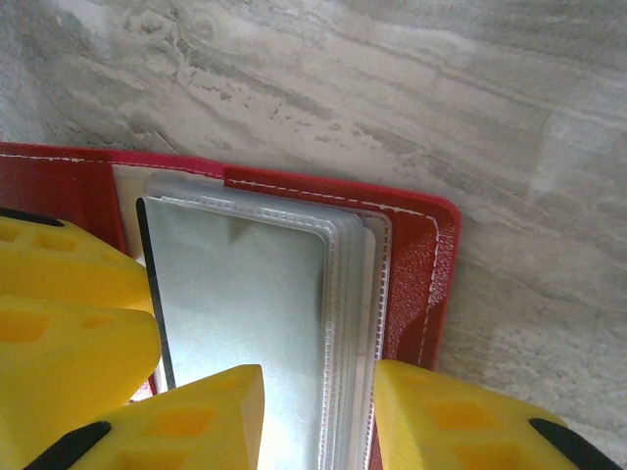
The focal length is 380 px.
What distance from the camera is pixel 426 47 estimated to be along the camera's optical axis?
7.1cm

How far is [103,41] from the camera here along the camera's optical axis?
0.347ft

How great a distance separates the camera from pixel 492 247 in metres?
0.080

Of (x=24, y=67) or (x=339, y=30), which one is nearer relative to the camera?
(x=339, y=30)

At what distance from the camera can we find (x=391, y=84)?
77mm

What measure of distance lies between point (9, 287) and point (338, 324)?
0.279 ft

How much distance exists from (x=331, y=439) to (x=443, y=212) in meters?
0.068

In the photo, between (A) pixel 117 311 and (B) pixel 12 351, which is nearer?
(B) pixel 12 351

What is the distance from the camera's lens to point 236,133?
0.320 ft

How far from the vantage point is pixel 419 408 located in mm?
67

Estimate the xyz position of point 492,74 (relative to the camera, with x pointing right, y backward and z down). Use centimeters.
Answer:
(3.2, -6.8, -2.9)

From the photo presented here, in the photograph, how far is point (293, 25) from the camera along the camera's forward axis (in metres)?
0.081

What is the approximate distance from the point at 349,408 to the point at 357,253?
0.045 metres

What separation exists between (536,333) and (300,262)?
53mm

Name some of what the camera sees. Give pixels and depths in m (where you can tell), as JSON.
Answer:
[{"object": "clear plastic sleeves", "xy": [348, 245]}, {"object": "flat red fabric card holder", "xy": [423, 257], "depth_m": 0.078}]

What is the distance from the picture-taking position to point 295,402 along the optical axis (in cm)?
10.2

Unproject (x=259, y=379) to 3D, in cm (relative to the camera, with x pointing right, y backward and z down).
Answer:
(-1.3, -8.6, 3.3)

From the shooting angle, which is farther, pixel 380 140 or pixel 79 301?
pixel 79 301
